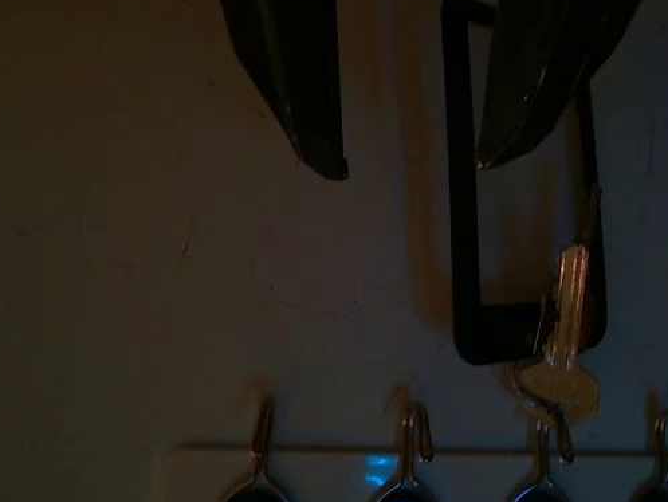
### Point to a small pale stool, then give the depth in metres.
no small pale stool in this image

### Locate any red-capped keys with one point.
no red-capped keys visible

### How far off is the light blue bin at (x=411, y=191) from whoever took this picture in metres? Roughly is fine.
no light blue bin in this image

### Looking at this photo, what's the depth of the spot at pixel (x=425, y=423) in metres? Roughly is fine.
0.15

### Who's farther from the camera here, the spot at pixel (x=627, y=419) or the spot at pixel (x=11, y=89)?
spot at pixel (x=627, y=419)

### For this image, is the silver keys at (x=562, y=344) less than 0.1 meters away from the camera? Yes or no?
no

